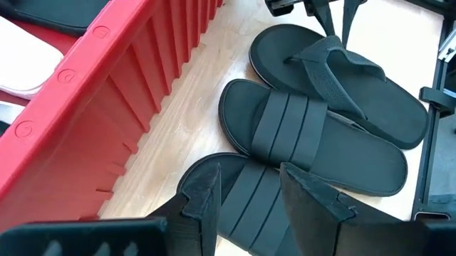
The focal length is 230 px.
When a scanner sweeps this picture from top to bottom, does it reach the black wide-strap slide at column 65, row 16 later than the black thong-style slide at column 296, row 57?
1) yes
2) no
2
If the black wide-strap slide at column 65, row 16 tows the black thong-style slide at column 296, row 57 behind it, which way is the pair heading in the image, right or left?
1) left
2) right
1
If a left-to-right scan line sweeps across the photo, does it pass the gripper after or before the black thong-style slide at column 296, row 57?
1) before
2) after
1
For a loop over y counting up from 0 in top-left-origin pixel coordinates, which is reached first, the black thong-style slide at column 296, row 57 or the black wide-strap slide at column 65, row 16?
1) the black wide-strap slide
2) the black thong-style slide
1
